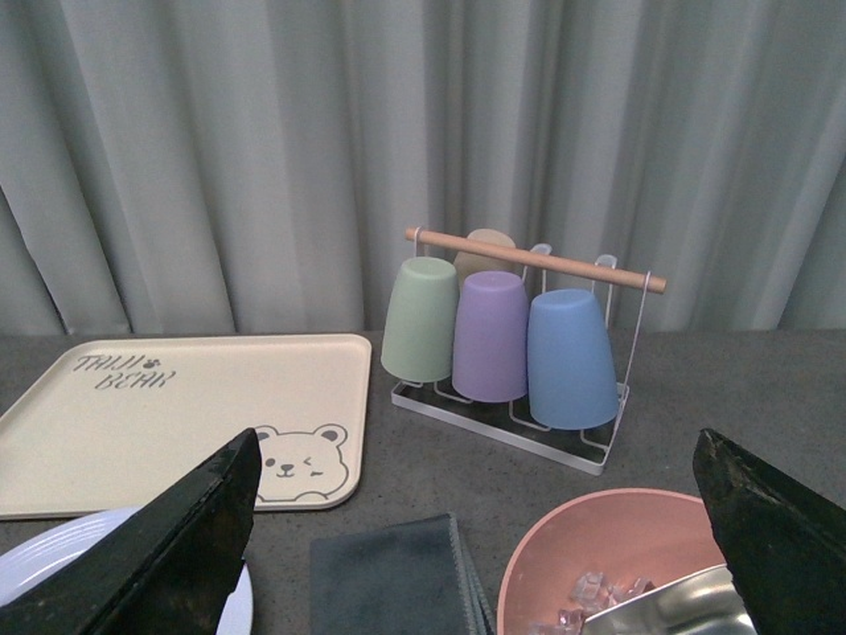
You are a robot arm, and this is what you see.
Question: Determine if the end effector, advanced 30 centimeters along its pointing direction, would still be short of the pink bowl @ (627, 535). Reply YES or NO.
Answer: NO

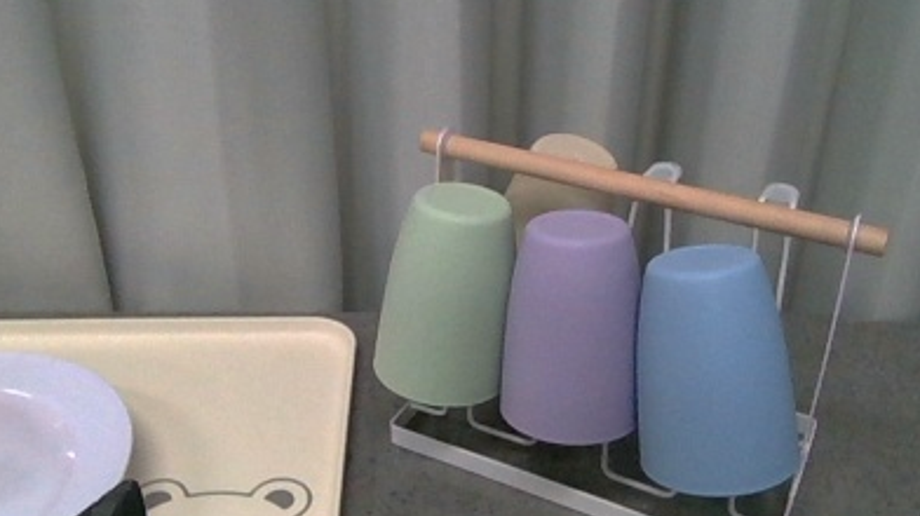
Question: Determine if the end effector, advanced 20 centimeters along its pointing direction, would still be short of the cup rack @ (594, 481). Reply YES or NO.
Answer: YES

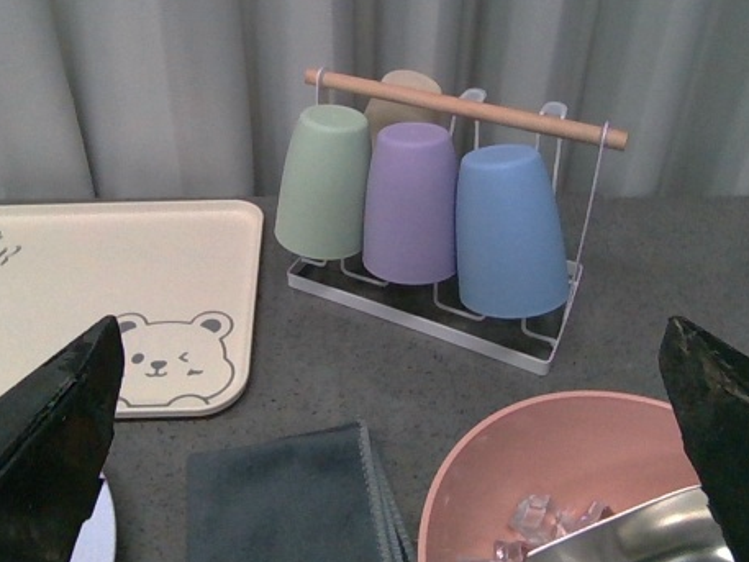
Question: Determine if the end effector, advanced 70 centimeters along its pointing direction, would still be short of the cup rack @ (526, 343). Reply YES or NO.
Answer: NO

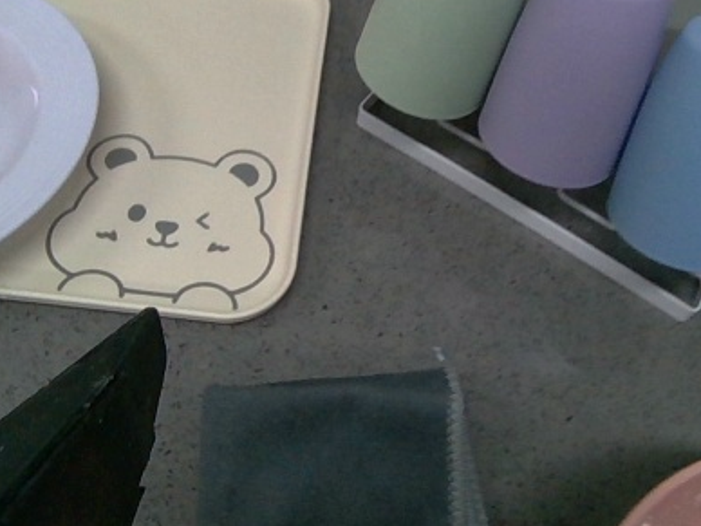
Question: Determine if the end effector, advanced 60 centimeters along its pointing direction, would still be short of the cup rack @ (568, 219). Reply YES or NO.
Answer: NO

